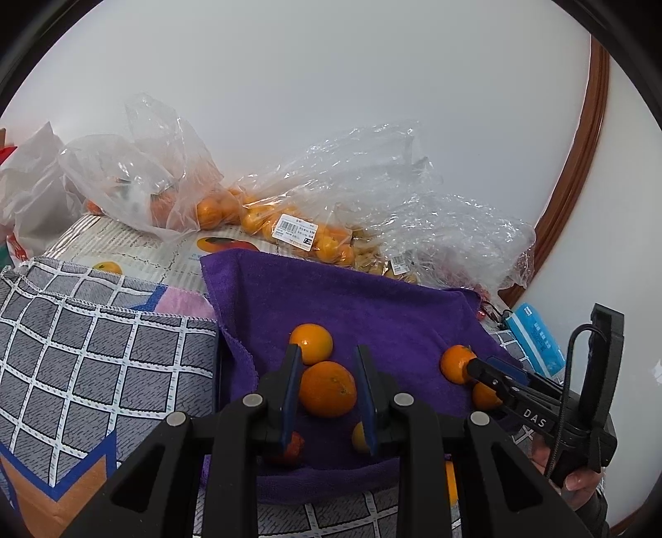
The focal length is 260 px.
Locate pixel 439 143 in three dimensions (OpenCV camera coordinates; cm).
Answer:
(20.2, -26.1, 37.3)

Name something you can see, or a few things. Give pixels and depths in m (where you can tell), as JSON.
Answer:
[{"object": "orange", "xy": [328, 389], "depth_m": 0.157}, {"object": "checked cloth", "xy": [95, 352]}]

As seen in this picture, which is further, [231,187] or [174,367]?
[231,187]

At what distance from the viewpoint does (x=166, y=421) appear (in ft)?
0.20

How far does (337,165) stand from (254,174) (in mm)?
123

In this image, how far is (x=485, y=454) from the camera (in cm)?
4.9

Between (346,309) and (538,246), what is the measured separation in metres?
0.64

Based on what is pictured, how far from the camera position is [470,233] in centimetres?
33.6

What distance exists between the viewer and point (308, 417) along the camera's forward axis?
163mm

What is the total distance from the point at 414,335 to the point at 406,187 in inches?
9.24

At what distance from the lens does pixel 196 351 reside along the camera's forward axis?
0.557 ft

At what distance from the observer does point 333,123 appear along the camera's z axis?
0.33 meters

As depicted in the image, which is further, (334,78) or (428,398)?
(334,78)

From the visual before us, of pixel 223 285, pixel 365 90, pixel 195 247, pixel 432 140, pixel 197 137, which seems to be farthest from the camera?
pixel 432 140

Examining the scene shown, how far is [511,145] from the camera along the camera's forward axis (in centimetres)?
37.8

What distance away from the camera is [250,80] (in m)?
0.27

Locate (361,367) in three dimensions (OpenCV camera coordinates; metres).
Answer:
(0.014, 0.033, 0.101)

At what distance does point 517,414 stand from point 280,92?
0.47 metres
